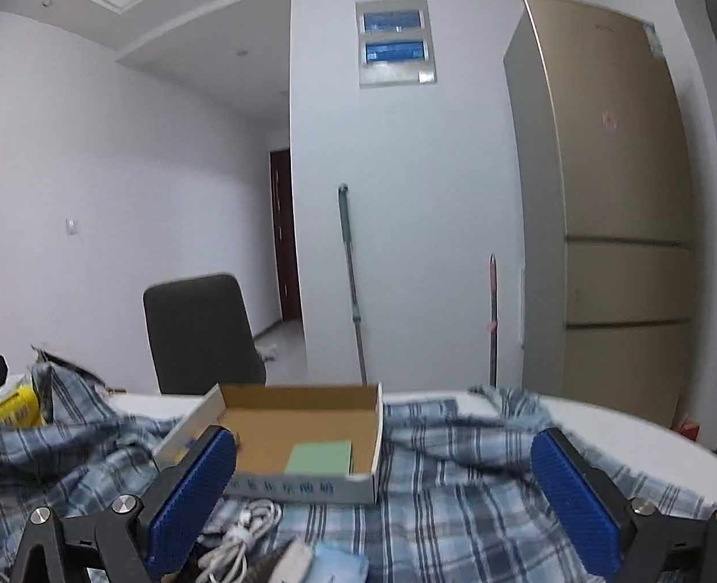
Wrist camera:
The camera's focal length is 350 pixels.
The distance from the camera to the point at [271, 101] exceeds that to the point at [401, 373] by one hundred seventy centimetres.
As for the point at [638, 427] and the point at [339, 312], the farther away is the point at [339, 312].
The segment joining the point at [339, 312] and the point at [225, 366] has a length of fifty-five centimetres.
